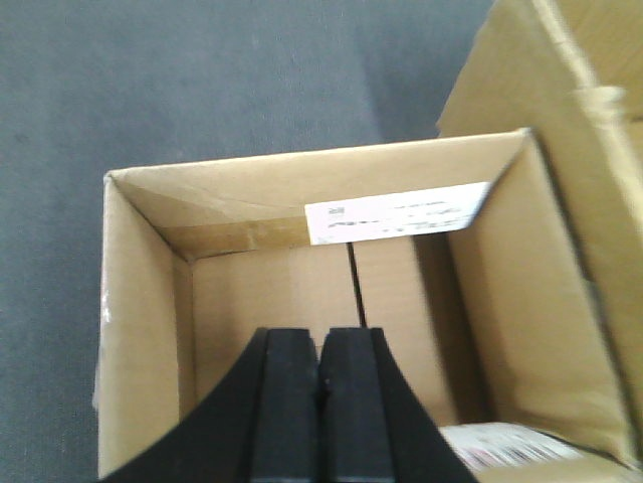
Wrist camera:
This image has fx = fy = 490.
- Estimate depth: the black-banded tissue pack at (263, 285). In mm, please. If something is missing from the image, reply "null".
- null
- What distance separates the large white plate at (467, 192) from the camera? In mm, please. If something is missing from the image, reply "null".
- null
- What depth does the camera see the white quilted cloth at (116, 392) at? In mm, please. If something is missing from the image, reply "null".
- null
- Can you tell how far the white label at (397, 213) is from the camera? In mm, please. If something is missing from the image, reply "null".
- 291 millimetres
